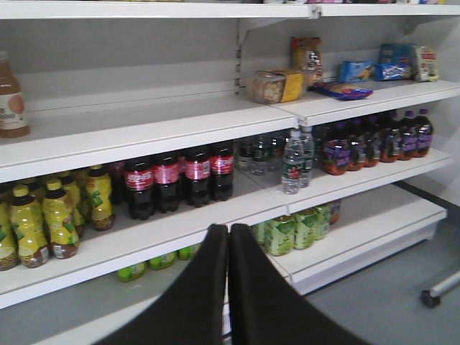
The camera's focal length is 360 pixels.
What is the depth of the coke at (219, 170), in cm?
112.7
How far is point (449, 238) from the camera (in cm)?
172.2
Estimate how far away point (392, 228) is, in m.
1.496
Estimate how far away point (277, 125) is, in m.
1.010
